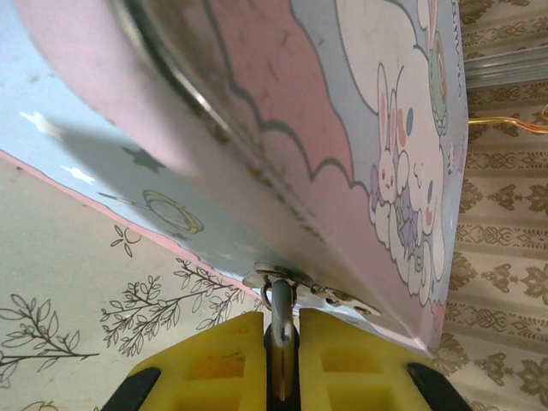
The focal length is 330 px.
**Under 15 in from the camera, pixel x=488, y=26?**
Nope

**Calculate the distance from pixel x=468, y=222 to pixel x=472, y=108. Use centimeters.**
About 24 cm

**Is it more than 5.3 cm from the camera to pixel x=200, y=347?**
Yep

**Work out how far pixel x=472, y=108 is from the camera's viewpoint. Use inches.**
About 26 in

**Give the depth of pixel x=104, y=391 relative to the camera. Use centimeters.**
About 10 cm

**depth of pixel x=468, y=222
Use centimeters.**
About 60 cm

